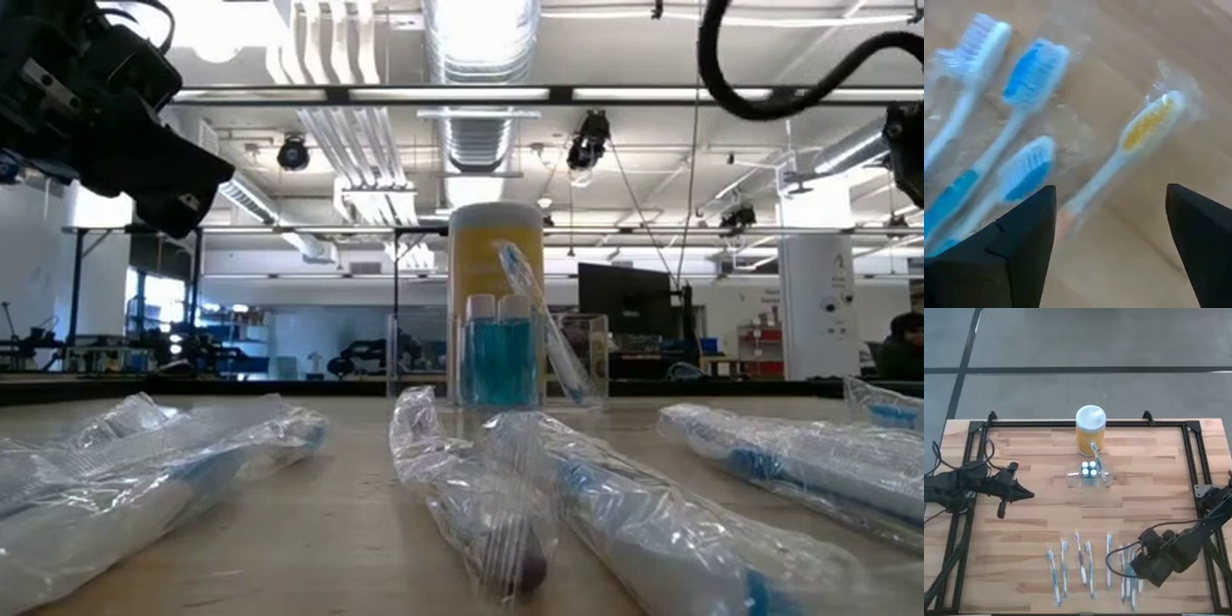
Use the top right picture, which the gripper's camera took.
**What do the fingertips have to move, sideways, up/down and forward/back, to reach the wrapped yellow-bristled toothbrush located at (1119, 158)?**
right: 0.2 cm, up: 1.0 cm and forward: 1.7 cm

